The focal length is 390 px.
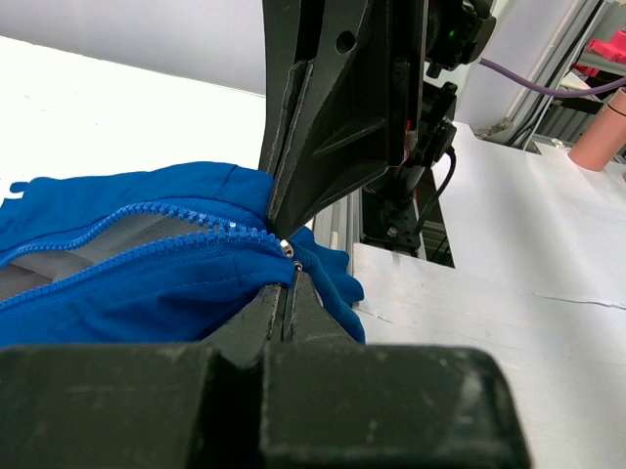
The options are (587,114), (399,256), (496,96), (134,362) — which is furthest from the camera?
(587,114)

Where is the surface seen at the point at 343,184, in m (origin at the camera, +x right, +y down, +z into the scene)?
(0.018, -0.025, 0.176)

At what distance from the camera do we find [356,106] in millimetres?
170

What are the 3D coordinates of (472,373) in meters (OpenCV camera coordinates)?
(0.015, 0.012, 0.033)

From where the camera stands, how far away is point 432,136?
1.298ft

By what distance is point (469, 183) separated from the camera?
587mm

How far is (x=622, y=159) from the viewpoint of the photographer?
0.774 m

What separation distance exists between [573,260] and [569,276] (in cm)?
3.9

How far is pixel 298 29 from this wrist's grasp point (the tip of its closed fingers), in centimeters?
10.0

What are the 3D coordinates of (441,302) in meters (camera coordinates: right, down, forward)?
(0.141, 0.067, 0.398)

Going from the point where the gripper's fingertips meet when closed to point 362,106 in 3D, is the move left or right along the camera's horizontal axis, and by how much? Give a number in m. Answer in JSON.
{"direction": "right", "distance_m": 0.031}

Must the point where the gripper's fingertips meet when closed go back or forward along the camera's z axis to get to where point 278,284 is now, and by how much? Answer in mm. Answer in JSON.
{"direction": "back", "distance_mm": 21}

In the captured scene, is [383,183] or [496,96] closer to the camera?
[383,183]

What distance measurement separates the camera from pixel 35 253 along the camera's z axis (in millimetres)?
183

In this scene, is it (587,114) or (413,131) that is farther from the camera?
(587,114)

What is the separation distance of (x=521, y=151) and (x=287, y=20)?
0.693m

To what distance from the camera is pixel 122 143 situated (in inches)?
18.97

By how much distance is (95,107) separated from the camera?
52.9 centimetres

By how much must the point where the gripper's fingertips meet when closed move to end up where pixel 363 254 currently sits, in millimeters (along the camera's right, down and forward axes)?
(68, 1, 270)

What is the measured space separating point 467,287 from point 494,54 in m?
0.452

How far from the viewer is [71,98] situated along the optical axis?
53.5 cm

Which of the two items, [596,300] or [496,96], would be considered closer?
[596,300]

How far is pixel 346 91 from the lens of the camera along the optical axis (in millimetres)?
162

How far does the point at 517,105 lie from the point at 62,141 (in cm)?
72.7

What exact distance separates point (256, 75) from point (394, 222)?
1.360ft

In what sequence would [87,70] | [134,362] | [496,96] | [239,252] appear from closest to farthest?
[134,362] < [239,252] < [87,70] < [496,96]

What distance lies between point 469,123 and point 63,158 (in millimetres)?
680
